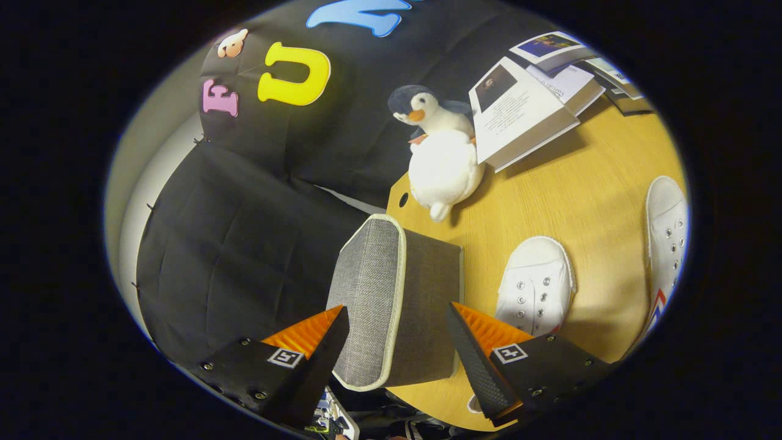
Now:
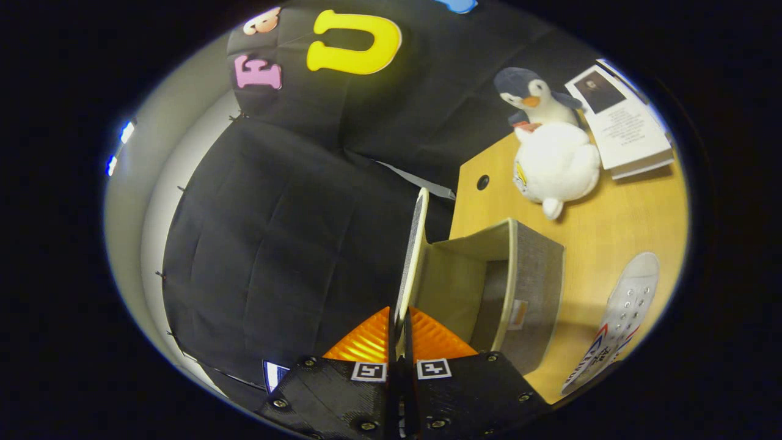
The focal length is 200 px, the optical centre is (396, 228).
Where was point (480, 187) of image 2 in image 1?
[401, 204]
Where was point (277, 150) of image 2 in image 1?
[233, 175]
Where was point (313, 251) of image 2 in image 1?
[262, 271]
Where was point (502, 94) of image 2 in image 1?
[394, 114]
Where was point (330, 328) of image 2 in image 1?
hidden
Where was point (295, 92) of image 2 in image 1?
[248, 120]
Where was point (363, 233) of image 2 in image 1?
[306, 254]
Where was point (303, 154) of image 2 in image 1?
[255, 180]
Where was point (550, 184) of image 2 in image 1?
[432, 189]
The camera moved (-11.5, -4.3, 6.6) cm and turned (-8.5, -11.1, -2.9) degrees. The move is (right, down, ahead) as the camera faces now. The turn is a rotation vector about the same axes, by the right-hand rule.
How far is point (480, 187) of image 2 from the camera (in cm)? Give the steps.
Same point in image 1: (401, 204)
Lens distortion: too large to triangulate
Depth ≈ 60.1 cm
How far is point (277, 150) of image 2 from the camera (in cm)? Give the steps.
Same point in image 1: (233, 175)
Lens distortion: too large to triangulate
Depth ≈ 96.5 cm
